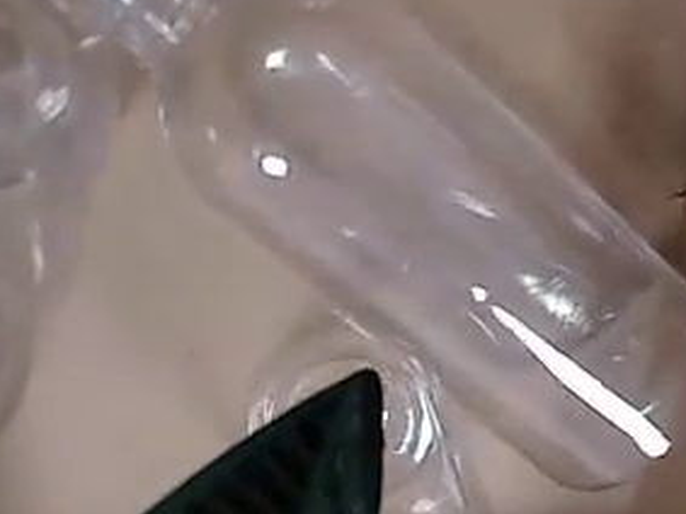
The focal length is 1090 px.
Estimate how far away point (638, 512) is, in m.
0.24
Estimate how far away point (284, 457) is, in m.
0.12
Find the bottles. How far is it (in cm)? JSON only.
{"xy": [422, 231], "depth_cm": 20.5}
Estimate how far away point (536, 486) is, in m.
0.24
